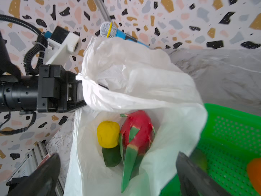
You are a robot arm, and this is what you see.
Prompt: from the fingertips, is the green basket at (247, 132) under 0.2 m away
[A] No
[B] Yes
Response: A

